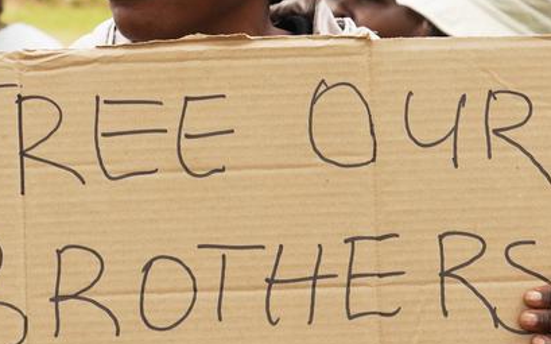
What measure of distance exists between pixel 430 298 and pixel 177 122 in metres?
0.45

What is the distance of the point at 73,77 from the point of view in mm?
1818

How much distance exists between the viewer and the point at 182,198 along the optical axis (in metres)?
1.81

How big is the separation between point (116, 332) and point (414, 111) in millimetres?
545

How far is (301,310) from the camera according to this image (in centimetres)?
182

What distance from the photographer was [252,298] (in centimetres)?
181

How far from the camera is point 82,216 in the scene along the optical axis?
1.80m

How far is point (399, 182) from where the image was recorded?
6.05 ft

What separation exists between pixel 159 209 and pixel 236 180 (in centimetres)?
12

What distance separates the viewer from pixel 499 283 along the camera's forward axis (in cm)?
185

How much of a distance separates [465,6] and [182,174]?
4.66 feet

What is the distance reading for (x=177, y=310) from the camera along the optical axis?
5.90 feet

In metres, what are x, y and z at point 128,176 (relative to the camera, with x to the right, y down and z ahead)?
(-0.22, 0.01, 1.81)

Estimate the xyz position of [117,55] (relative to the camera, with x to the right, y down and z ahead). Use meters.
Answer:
(-0.23, -0.17, 1.82)

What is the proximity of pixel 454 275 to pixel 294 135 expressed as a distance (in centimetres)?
31

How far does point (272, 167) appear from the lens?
1829 millimetres

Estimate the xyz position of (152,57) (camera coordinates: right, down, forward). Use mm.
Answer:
(-181, -169, 1817)

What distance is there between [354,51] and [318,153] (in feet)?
0.53
